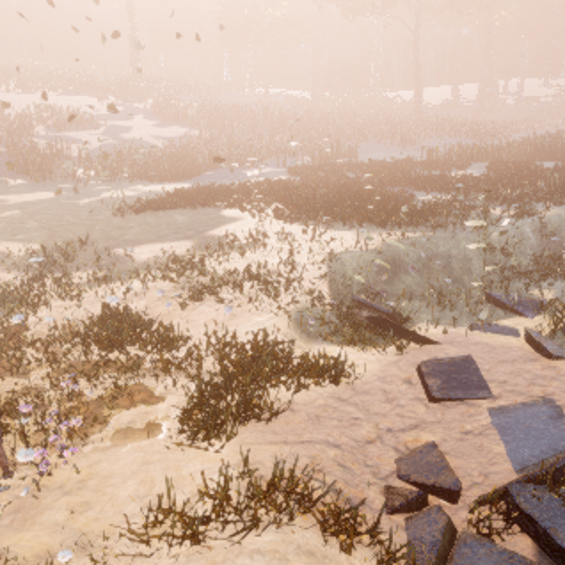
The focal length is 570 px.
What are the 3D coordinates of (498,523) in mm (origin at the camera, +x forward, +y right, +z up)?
(5494, 2290, -2554)

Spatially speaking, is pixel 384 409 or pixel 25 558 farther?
pixel 384 409

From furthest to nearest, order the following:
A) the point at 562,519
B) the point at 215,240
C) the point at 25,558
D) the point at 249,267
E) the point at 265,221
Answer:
1. the point at 265,221
2. the point at 215,240
3. the point at 249,267
4. the point at 25,558
5. the point at 562,519

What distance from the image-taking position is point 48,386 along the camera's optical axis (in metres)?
9.63

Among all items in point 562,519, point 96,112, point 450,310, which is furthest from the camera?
point 96,112

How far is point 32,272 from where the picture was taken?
16.3 meters

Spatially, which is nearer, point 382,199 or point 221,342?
point 221,342

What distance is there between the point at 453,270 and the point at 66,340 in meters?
8.81

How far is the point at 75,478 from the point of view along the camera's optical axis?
693cm

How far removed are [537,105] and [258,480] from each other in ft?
269

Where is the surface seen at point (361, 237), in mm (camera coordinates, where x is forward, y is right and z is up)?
(15386, 2162, 1131)

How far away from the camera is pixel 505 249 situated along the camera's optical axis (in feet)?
48.5

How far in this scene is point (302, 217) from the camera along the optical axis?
19082 millimetres

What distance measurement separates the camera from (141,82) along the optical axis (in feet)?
191

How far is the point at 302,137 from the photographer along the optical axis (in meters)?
43.8

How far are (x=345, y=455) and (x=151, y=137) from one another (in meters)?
38.0

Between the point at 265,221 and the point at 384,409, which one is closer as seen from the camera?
the point at 384,409

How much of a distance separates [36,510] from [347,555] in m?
3.51

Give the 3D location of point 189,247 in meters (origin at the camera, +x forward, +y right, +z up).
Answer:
(17.56, -2.63, 0.88)

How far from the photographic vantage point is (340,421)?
820cm

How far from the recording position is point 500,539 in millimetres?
5467

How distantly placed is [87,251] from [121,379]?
9.23m

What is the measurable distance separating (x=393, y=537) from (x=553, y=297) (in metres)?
8.92
